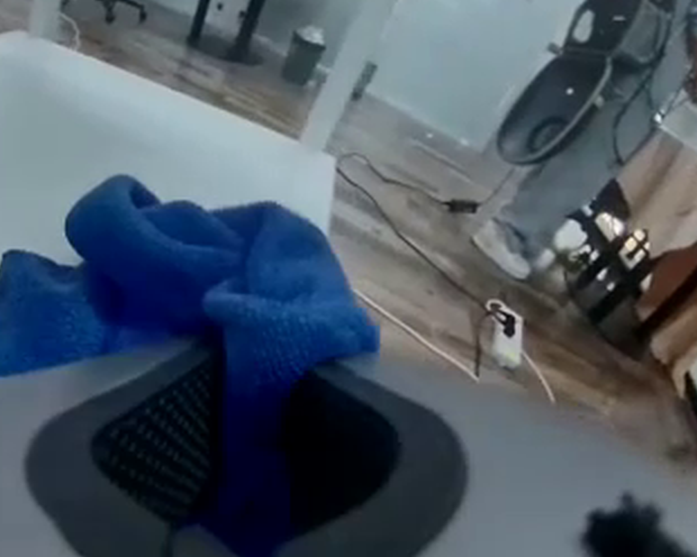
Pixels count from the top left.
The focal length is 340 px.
- The spot at (473,77) — depth?
- 230.8 cm
- Check whether the distance from the camera to the spot at (14,64) is below 7 cm.
- No
- Tell me the distance from the viewpoint to the spot at (106,104).
- 19.6 cm
- What's the distance from my viewpoint to the spot at (109,7)?
- 126.1 cm
- Camera distance of the spot at (48,178)?
- 13.4 cm
- Estimate how far from the lens the spot at (455,250) is.
- 127.7 cm
- From the camera, how far is the spot at (57,84)?
- 17.7 cm
